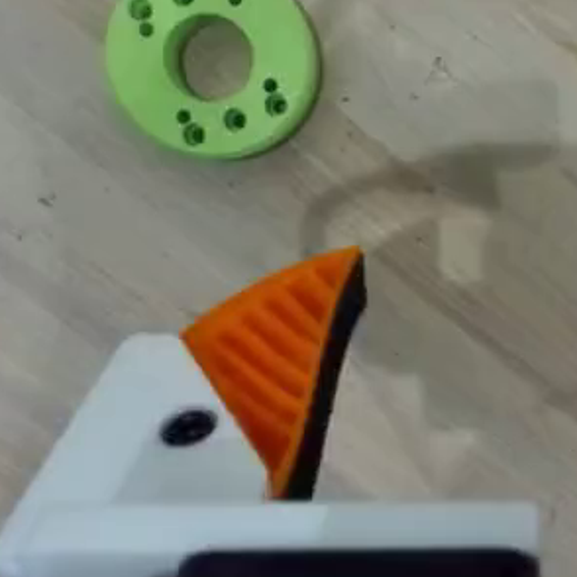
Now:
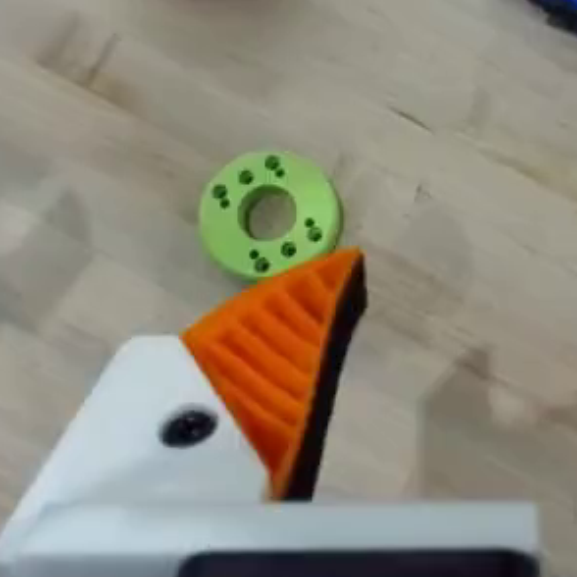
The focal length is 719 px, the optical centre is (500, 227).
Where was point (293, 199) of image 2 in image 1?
[250, 43]
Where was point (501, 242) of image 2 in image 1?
[537, 162]
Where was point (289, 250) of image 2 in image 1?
[235, 119]
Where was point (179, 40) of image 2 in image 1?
out of view
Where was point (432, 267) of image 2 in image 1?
[436, 179]
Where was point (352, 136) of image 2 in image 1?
out of view
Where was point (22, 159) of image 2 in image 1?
out of view
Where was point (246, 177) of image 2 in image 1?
out of view
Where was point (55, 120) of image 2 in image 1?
out of view
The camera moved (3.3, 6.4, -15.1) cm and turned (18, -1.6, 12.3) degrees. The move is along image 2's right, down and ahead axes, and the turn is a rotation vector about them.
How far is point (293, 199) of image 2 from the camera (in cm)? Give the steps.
Same point in image 1: (250, 43)
Lens distortion: small
Without the rotation = (250, 43) rotated by (-18, 1.6, -12.3) degrees = (268, 325)
Disparity in y = 325 − 199 = 126 px
Pixels from centre = 325 − 227 = 98 px
Depth = (focal length × move down − pixels from centre × move ahead) ÷ disparity = (719 × 6.4 − 98 × (-15.1)) ÷ 126 = (4601.6 − (-1479.8)) ÷ 126 = 6081.4 ÷ 126 = 48.3 cm
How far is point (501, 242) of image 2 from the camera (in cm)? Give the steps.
Same point in image 1: (537, 162)
Lens distortion: small
Without the rotation = (537, 162) rotated by (-18, 1.6, -12.3) degrees = (568, 380)
Disparity in y = 380 − 242 = 138 px
Pixels from centre = 380 − 227 = 153 px
Depth = (focal length × move down − pixels from centre × move ahead) ÷ disparity = (719 × 6.4 − 153 × (-15.1)) ÷ 138 = (4601.6 − (-2310.3)) ÷ 138 = 6911.9 ÷ 138 = 50.1 cm
